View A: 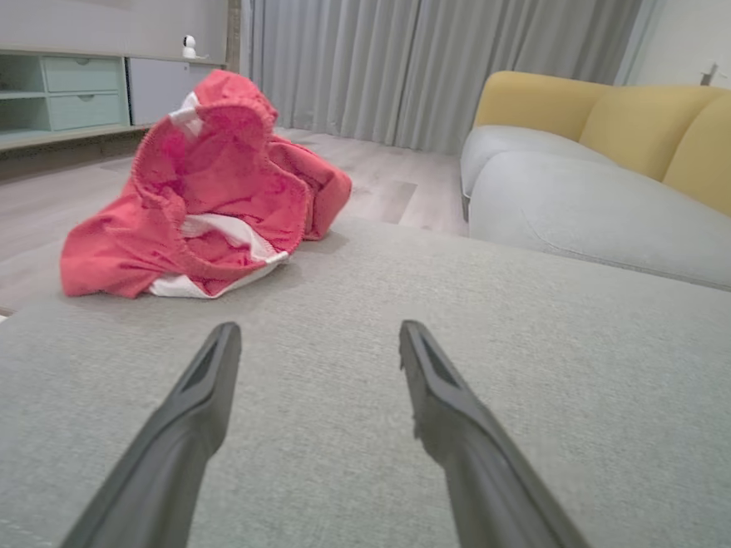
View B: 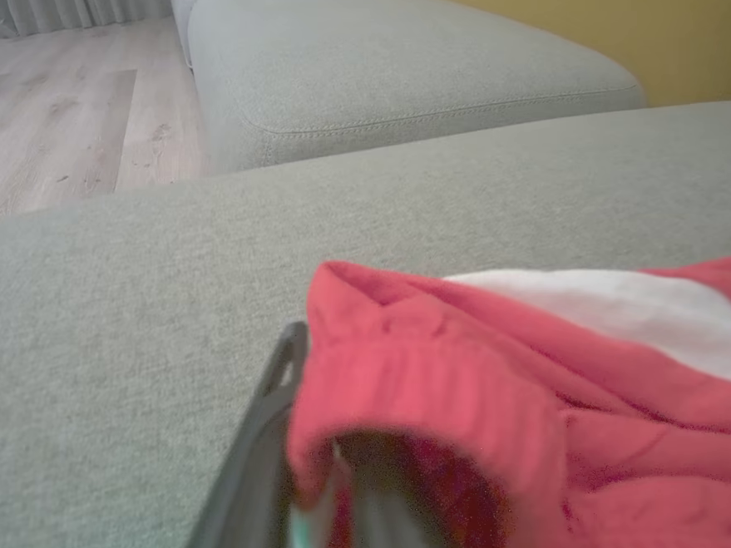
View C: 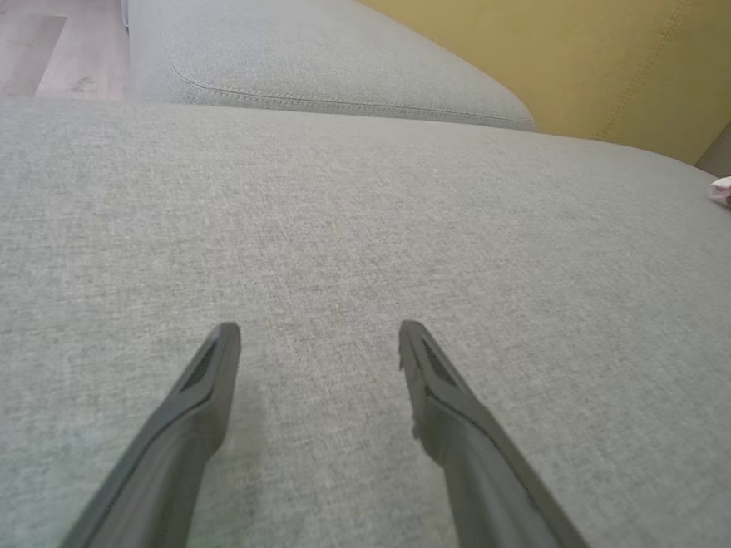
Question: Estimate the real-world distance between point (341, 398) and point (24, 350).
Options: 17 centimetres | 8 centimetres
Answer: 8 centimetres

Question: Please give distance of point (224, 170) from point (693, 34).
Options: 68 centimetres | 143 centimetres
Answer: 68 centimetres

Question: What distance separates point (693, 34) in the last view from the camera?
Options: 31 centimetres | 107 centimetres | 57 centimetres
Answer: 57 centimetres

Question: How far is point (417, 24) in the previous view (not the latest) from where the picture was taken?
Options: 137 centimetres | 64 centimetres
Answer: 64 centimetres

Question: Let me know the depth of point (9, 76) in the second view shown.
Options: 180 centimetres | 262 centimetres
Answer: 180 centimetres

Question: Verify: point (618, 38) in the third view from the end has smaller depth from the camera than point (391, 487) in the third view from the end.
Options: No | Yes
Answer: No

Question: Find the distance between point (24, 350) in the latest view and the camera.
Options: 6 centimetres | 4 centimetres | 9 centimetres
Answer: 9 centimetres

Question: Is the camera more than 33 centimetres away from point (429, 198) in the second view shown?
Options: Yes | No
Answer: No

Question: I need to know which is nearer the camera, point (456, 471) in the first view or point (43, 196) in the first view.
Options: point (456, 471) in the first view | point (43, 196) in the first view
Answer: point (456, 471) in the first view

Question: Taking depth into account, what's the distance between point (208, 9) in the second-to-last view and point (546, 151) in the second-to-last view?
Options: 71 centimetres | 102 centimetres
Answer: 102 centimetres

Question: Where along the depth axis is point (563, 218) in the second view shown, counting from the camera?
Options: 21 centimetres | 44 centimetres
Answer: 21 centimetres

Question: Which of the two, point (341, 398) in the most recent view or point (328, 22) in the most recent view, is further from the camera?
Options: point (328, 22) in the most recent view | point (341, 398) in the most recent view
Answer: point (328, 22) in the most recent view

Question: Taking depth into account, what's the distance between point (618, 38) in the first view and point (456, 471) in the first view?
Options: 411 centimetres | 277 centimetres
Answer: 411 centimetres

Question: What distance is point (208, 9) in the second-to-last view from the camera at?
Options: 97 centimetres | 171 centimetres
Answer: 97 centimetres

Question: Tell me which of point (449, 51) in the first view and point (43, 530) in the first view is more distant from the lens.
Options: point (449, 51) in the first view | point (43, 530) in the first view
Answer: point (449, 51) in the first view

